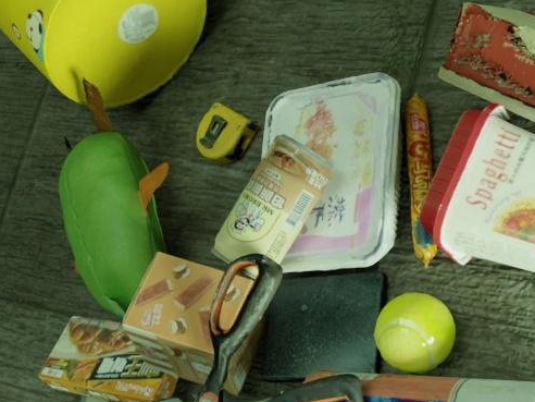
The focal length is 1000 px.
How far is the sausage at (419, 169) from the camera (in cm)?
86.6
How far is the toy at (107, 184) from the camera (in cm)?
100.3
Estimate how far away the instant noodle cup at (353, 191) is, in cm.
88.9
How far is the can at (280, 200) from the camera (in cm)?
84.5
